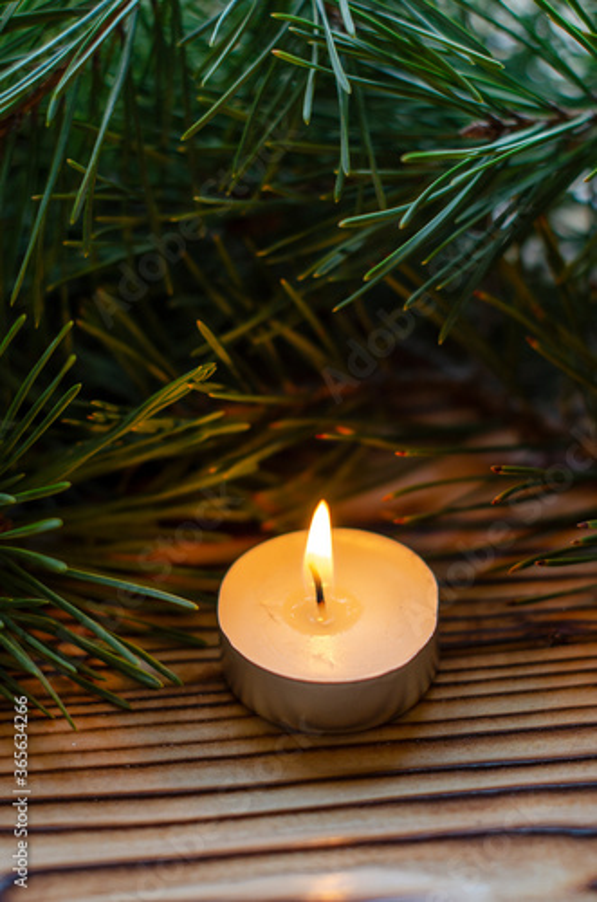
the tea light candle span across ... 3.8 cm
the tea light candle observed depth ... 22.4 cm
